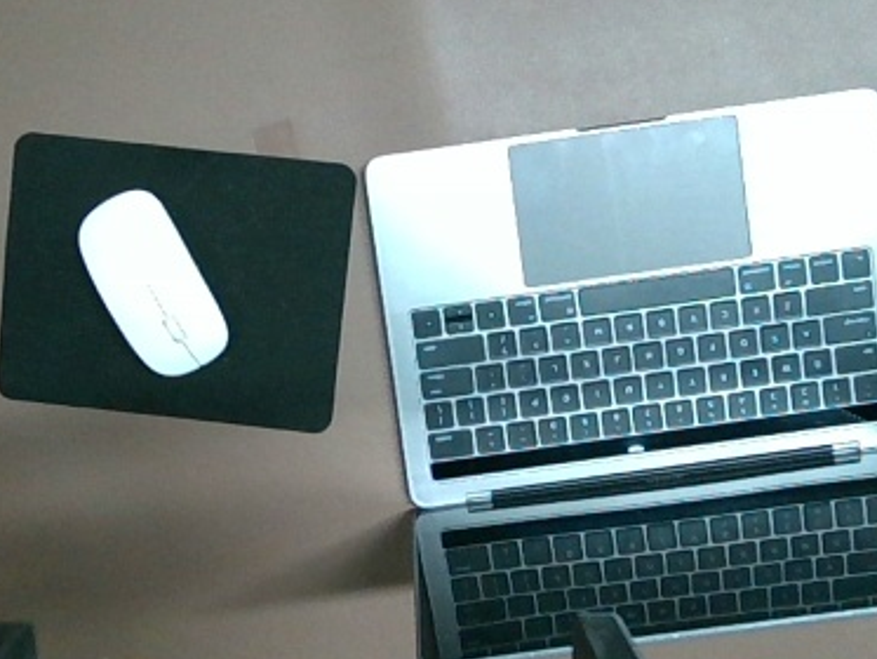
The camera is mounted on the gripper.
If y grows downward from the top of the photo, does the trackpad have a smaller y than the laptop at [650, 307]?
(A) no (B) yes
(B)
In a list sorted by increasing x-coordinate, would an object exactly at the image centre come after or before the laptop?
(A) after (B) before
(B)
